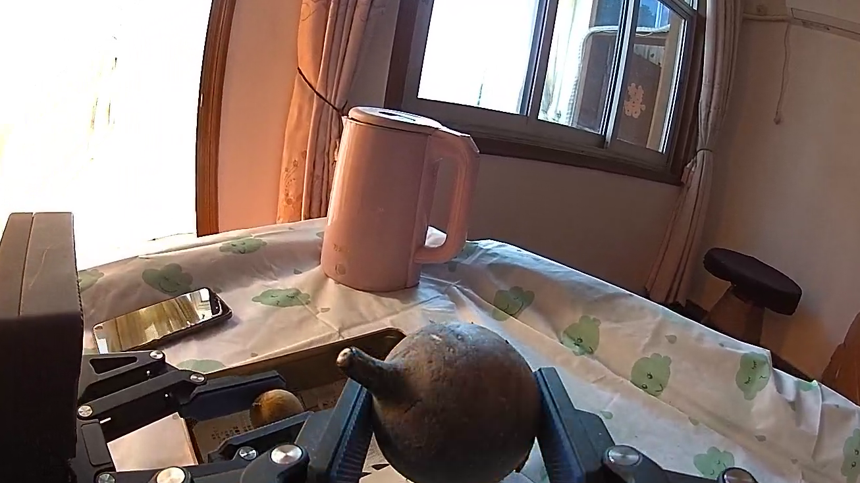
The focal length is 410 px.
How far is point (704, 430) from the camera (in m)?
0.328
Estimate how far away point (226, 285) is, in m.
0.441
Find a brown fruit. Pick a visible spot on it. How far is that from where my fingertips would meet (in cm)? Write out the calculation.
Where the fingertips would meet: pixel (454, 383), depth: about 12.9 cm
Brown fruit: pixel (455, 395), depth: about 9.5 cm
Forward = object depth - fingertip depth = 9.5 - 12.9 = -3.4 cm
Right of the fingertips: about 0.0 cm
Down from the fingertips: about -0.6 cm
Distance = sqrt(forward^2 + right^2 + down^2) = sqrt((-3.4)^2 + 0.0^2 + (-0.6)^2) = 3.5 cm
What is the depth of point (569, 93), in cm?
161.3
